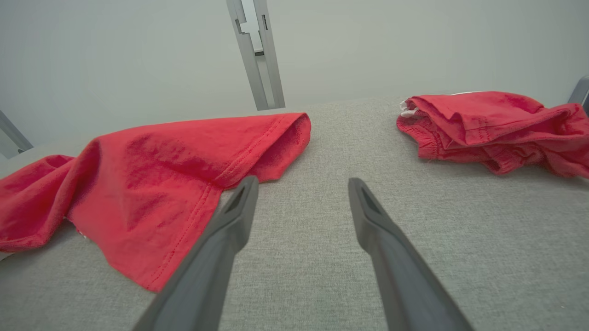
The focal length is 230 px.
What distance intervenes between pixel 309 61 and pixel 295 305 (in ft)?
2.076

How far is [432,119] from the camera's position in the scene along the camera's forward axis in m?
0.221

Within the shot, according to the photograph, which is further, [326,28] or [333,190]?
[326,28]

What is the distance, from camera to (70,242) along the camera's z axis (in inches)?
8.68

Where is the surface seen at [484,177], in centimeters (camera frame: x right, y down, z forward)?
(18.2, 1.2, 20.9)

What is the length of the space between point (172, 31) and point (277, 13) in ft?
0.976

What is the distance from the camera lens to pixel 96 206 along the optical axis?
0.684ft

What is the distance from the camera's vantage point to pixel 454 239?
0.548 feet

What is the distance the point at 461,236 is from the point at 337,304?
107 mm

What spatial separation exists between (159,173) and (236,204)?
15.4cm

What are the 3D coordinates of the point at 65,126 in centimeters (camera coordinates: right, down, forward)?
(-85.8, -14.4, 81.7)

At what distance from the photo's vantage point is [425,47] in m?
0.609

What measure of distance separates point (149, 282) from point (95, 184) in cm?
12.0

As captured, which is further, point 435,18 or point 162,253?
point 435,18

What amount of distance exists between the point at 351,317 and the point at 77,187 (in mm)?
273

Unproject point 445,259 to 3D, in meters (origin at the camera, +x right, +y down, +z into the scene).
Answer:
(0.108, 0.067, 0.157)

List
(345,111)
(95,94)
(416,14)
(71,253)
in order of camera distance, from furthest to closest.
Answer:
(95,94), (416,14), (345,111), (71,253)

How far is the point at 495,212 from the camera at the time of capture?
18.0cm

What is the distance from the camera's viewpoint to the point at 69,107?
2.528 feet

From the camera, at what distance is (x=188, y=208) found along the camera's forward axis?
202mm

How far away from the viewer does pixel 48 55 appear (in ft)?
2.177

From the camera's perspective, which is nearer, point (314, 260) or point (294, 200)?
point (314, 260)

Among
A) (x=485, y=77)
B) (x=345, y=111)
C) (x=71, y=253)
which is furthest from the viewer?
(x=485, y=77)
